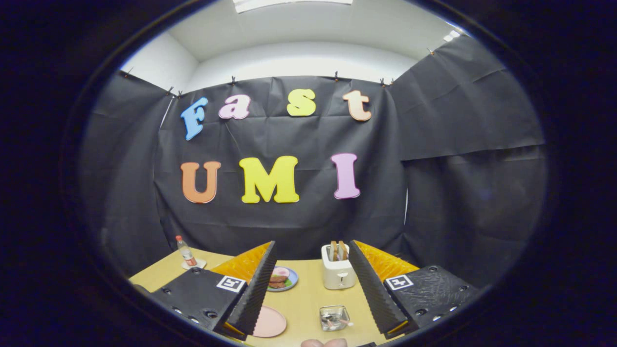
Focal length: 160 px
- Distance of the white toaster near column 338, row 273 from the lens? Report lengths in inches.
- I'd estimate 16.7 in.
- Estimate the camera's range to the spot at column 335, row 255. Report lengths in inches.
- That's 20.4 in.
- Depth to the spot at column 265, row 230, please. Report lengths in inches.
- Roughly 34.1 in from the viewpoint.
- Determine the distance from the white toaster near column 338, row 273 to the spot at column 404, row 229. Report lengths in inches.
- Straight line: 27.1 in.
- what's the real distance the spot at column 392, row 109 to the spot at column 380, row 169
Report lengths in inches.
- Around 20.6 in, point to point.
- Range to the spot at column 392, row 109? Report lengths in inches.
- Roughly 36.1 in.
- How far does the spot at column 380, row 169 lie from the point of view of this shot? Report lengths in inches.
- It's about 35.9 in away.
- What's the depth to the spot at column 203, row 191? Report lengths in inches.
- Looks like 34.3 in.
